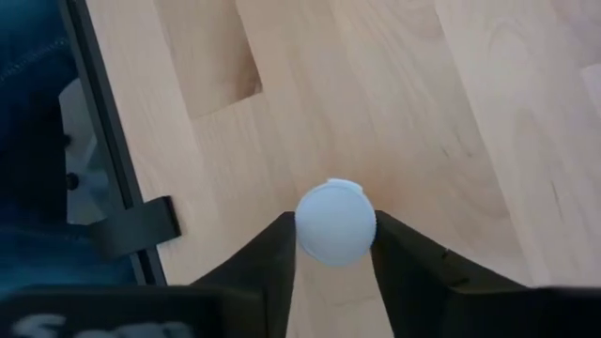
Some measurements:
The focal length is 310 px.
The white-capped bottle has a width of 0.026 m.
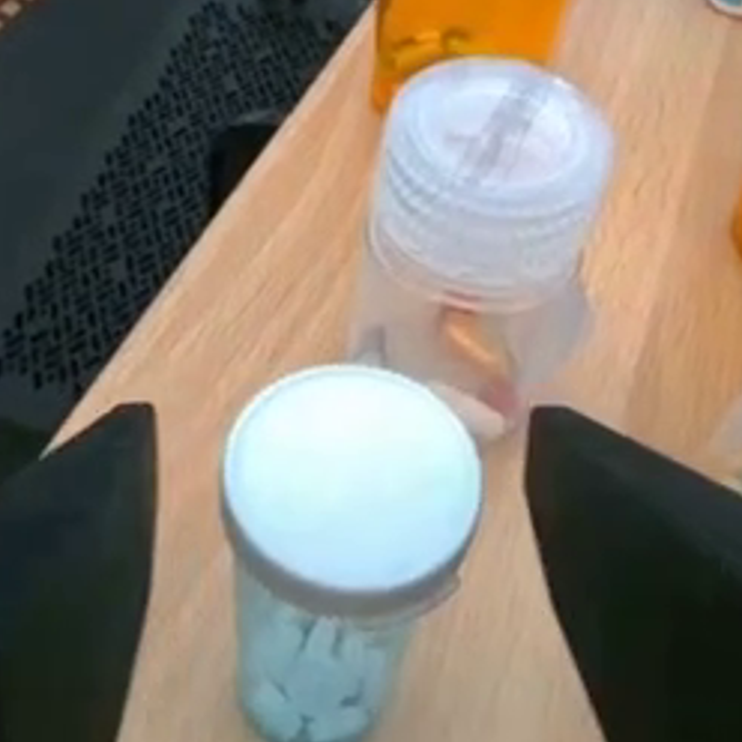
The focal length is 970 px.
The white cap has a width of 0.026 m.
